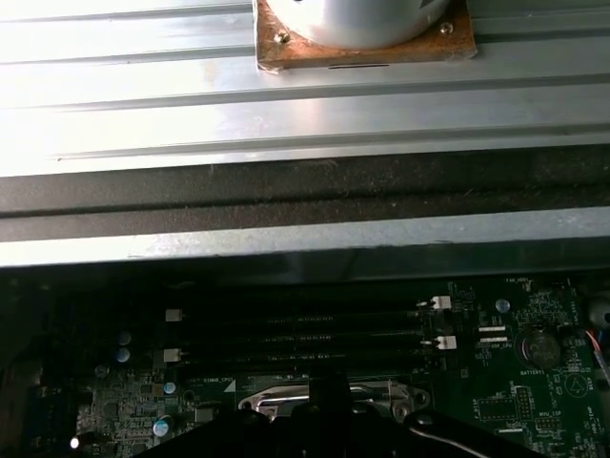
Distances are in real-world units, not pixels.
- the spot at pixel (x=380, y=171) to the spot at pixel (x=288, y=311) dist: 153 millimetres.
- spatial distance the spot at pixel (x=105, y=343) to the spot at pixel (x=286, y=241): 188 millimetres.
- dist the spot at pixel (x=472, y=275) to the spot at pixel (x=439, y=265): 36 millimetres.
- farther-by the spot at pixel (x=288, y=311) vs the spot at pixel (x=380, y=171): 141 millimetres.
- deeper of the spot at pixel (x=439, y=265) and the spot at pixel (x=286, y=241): The spot at pixel (x=439, y=265).
